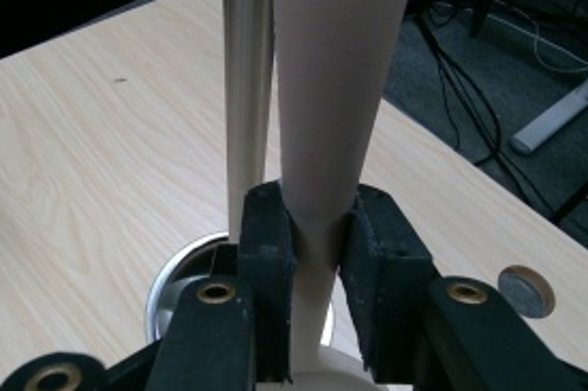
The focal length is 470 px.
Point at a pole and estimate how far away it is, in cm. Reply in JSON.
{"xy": [249, 65], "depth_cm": 16.8}
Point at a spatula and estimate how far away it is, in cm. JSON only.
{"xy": [338, 65], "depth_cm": 6.4}
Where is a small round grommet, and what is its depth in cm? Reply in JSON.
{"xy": [527, 291], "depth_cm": 41.0}
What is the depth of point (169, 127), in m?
0.481
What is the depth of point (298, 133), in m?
0.076
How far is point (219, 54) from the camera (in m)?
0.554
